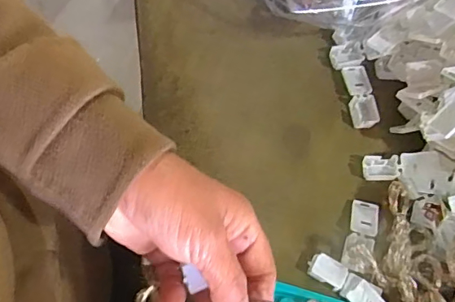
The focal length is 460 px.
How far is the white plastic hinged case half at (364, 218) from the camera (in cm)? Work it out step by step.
Edges: (364, 201), (364, 236)
Physical size ≈ 2.7 cm
Size in the image = 236 − 201 = 35 px
Depth = focal length × physical size ÷ size in the image = 460 × 2.7 ÷ 35 = 35.5 cm
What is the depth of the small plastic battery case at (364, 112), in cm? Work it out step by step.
Edges: (360, 95), (368, 128)
Physical size ≈ 2.8 cm
Size in the image = √((368 − 360)² + (128 − 95)²) = 34 px
Depth = focal length × physical size ÷ size in the image = 460 × 2.8 ÷ 34 = 37.9 cm
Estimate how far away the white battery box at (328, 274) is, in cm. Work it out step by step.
Edges: (310, 261), (345, 281)
Physical size ≈ 3.0 cm
Size in the image = √((345 − 310)² + (281 − 261)²) = 40 px
Depth = focal length × physical size ÷ size in the image = 460 × 3.0 ÷ 40 = 34.5 cm
